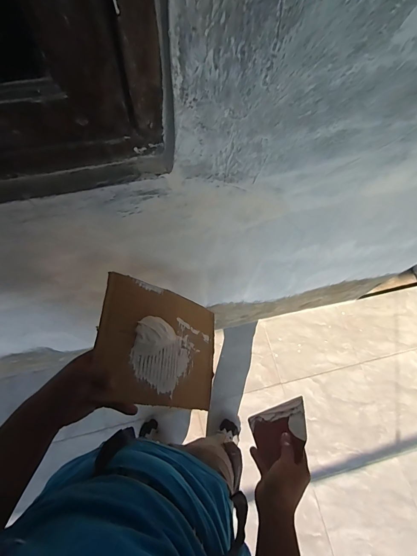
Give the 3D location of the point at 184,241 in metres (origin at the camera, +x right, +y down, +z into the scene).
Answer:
(-0.044, -0.068, 0.576)

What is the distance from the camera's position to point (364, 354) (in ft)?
4.927

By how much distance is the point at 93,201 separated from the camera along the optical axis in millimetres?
411

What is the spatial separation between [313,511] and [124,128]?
1.500 m

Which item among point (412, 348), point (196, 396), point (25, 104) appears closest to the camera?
point (25, 104)

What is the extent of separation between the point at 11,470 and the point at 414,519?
154.1 cm

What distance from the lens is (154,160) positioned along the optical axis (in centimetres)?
40.6

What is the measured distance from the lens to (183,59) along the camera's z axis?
10.64 inches

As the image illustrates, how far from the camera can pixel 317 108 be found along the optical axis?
14.03 inches

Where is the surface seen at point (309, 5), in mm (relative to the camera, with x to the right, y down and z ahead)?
(82, -222, 253)

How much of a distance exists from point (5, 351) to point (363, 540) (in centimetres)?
146.0

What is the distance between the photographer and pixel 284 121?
0.363 m

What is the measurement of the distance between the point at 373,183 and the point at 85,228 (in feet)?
1.566

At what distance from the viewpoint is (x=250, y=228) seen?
1.932 feet

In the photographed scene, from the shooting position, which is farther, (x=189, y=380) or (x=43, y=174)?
(x=189, y=380)

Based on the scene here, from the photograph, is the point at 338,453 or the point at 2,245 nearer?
the point at 2,245

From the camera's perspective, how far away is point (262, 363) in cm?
144.7

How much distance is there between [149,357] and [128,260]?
0.207 m

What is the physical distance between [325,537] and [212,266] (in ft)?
4.037

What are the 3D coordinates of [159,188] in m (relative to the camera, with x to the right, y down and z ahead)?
(-0.066, -0.121, 0.419)

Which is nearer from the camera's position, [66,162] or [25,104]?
[25,104]

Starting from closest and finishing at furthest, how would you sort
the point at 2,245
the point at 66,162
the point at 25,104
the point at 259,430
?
the point at 25,104 < the point at 66,162 < the point at 2,245 < the point at 259,430

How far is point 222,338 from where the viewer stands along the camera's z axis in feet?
4.851
